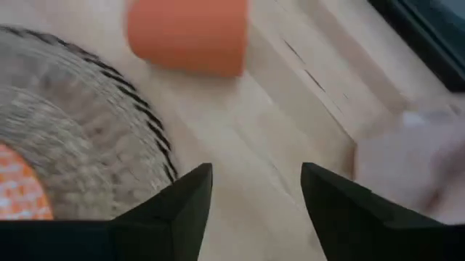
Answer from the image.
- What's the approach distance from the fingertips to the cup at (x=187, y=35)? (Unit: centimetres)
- ~11.1 centimeters
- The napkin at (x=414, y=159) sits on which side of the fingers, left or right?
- Right
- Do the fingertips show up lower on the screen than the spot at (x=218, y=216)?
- No
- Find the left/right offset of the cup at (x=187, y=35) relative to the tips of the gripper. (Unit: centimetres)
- Left: 4.9 centimeters
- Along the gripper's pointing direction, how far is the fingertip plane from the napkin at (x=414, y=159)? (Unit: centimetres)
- ~13.9 centimeters
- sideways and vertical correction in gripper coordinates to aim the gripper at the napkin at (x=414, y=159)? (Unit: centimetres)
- Right: 19.2 centimeters, down: 6.6 centimeters
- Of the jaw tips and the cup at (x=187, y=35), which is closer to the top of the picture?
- The cup at (x=187, y=35)
